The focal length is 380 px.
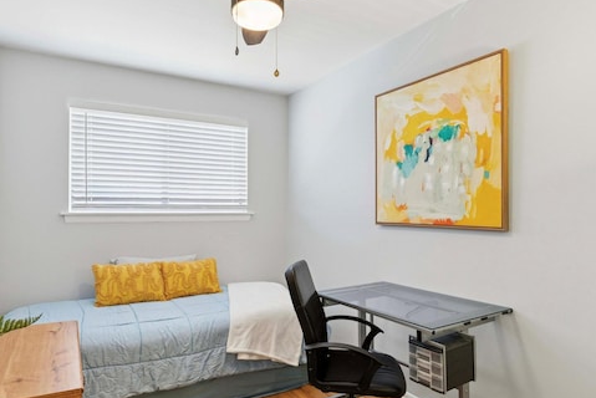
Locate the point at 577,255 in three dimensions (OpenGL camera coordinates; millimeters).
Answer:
(1343, -277, -1893)

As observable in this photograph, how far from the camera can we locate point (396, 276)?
2.81m

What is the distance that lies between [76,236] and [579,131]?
11.6 feet

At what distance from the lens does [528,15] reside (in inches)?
84.0

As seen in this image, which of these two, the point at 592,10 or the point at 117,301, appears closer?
the point at 592,10

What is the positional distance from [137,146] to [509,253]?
305 centimetres

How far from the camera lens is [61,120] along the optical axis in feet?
10.3

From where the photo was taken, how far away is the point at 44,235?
119 inches

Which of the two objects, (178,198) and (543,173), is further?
(178,198)

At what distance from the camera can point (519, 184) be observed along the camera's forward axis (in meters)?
2.13

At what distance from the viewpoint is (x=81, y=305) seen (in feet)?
9.33

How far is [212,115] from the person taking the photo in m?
3.79

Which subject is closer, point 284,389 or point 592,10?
point 592,10

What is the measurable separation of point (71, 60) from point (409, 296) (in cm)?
326

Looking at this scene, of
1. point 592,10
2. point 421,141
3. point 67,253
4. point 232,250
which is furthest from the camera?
point 232,250

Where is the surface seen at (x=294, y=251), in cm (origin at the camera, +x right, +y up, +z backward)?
(-5, -57, -401)

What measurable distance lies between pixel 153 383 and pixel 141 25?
2.36 m

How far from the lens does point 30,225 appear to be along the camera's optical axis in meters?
2.98

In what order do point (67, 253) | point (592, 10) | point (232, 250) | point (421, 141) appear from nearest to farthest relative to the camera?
point (592, 10)
point (421, 141)
point (67, 253)
point (232, 250)

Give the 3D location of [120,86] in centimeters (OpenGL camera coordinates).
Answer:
(-158, 99, -335)

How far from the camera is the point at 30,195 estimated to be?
3.00m

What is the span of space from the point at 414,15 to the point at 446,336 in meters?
1.99

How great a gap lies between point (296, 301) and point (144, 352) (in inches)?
42.9
